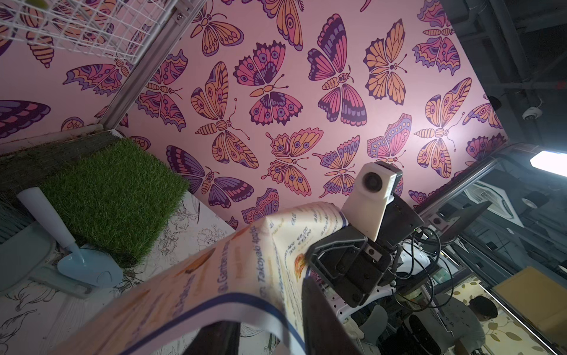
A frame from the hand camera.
- true distance pixel (132, 214) to pixel (139, 89): 37.7 cm.
- depth of pixel (67, 143): 45.3 cm.
- z offset pixel (459, 115) from pixel (343, 22): 11.2 cm.
- pixel (294, 90) observed depth: 63.7 cm.
- range pixel (459, 115) to pixel (294, 90): 59.0 cm.
- pixel (132, 214) distance to camera: 44.5 cm.
